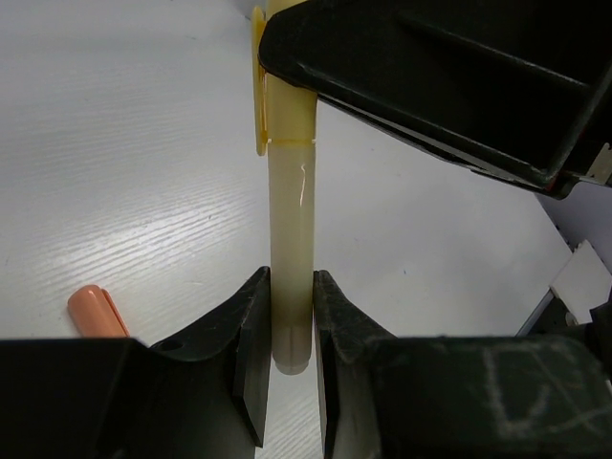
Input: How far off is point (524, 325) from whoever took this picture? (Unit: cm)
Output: 46.0 cm.
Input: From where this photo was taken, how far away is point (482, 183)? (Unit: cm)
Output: 54.1 cm.
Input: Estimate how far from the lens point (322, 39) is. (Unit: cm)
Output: 9.1 cm.
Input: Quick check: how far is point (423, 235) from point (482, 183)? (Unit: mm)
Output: 182 mm.
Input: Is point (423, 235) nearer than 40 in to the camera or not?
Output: Yep.
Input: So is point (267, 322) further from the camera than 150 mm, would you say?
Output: Nope.
